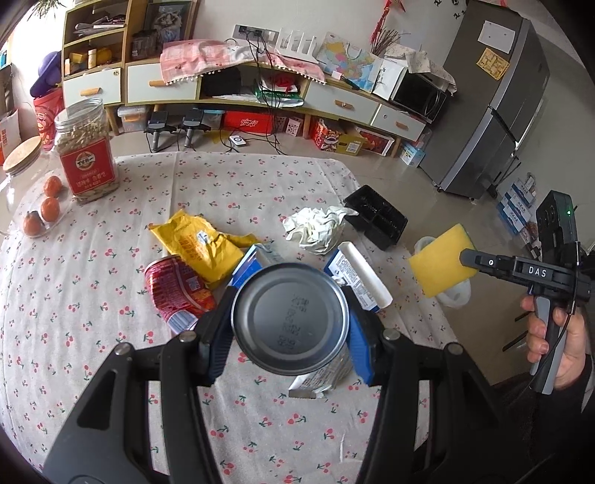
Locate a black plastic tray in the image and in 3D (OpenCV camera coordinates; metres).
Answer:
(376, 216), at (0.160, -0.032, 0.393)

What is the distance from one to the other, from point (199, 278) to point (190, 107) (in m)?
1.089

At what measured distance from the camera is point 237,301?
96 millimetres

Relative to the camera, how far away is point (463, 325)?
28.11 inches

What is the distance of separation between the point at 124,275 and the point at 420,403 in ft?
1.356

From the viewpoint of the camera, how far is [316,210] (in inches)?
13.06

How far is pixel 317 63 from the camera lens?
3.228ft

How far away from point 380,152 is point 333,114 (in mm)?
549

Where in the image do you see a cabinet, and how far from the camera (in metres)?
(231, 86), 0.972 metres

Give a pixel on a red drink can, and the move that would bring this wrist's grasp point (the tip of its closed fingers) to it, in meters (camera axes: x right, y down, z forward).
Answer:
[290,320], offset (0.001, 0.003, -0.035)

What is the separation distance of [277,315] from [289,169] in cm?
38.9

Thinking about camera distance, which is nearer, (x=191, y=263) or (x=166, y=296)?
(x=166, y=296)

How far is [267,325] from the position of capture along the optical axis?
0.093m

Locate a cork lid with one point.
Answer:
(22,164)

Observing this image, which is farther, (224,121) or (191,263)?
(224,121)

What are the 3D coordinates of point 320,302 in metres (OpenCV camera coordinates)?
(0.015, 0.031, 0.100)

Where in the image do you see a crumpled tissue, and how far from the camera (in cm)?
(316, 227), 31.0 cm

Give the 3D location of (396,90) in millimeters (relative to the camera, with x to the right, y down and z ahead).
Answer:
(648, -855, 1051)

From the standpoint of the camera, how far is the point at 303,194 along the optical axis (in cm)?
40.8

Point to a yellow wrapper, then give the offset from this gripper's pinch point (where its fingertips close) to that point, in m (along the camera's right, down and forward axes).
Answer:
(201,246), offset (-0.107, -0.020, 0.139)

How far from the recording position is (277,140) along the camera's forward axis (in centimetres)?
120.7

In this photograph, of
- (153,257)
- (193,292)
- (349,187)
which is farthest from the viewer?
(349,187)

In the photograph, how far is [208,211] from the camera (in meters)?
0.327
